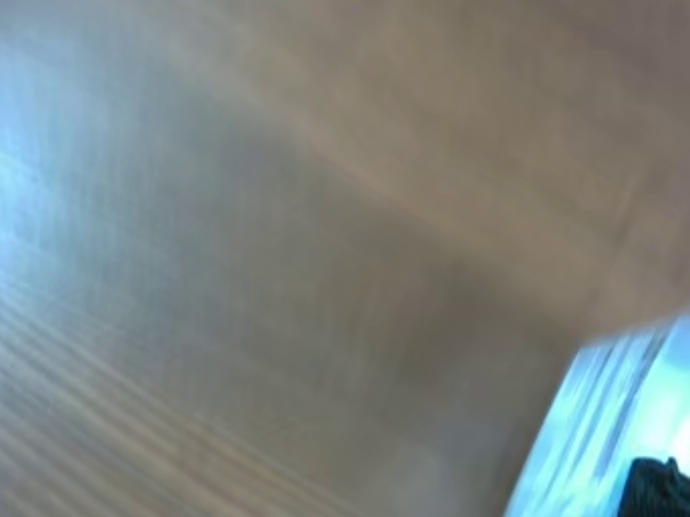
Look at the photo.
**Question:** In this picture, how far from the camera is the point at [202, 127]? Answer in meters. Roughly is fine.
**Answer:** Approximately 0.28 m.

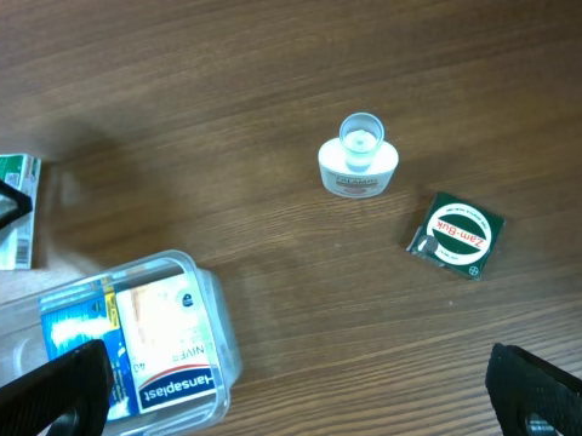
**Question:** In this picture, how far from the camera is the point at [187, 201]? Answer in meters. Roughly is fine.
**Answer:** Approximately 0.42 m.

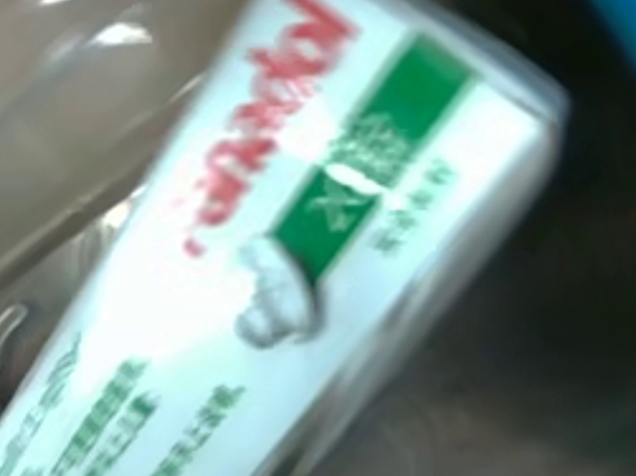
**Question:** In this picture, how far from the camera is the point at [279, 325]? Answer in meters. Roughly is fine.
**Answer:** Approximately 0.08 m.

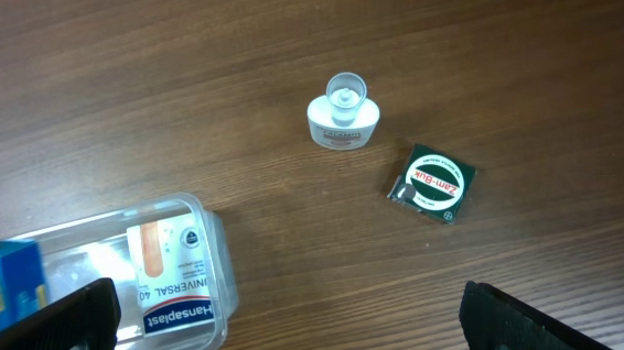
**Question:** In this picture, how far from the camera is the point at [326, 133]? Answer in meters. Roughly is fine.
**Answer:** Approximately 0.34 m.

